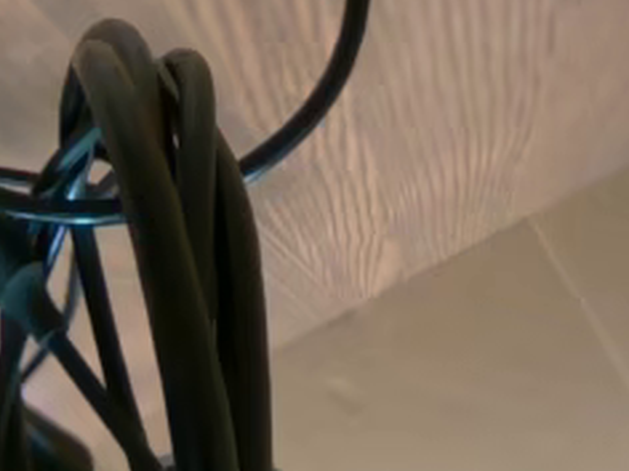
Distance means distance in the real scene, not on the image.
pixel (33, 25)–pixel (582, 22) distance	0.33 m
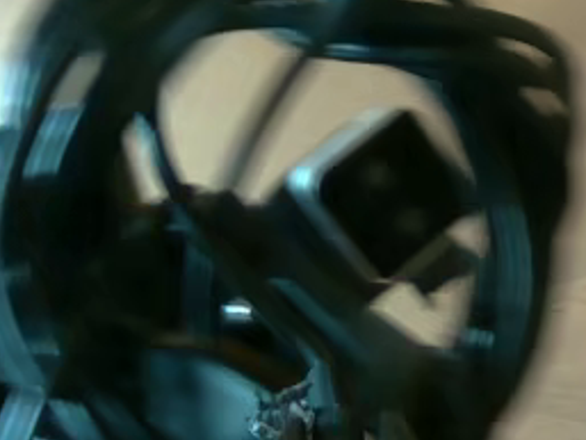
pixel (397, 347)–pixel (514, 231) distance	0.03 m
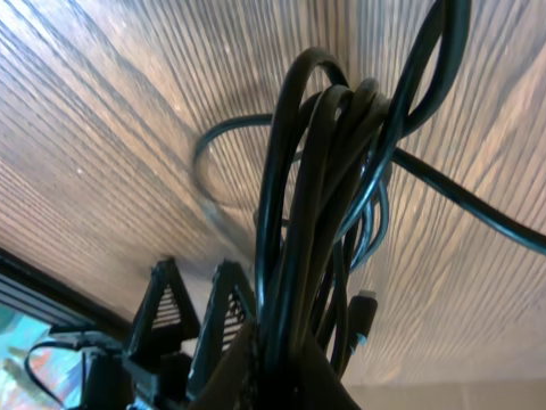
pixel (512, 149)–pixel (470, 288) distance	0.22 m
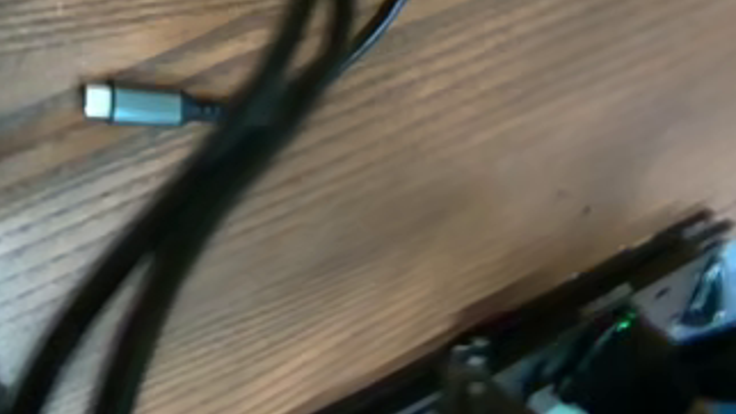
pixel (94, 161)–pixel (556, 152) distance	0.24 m
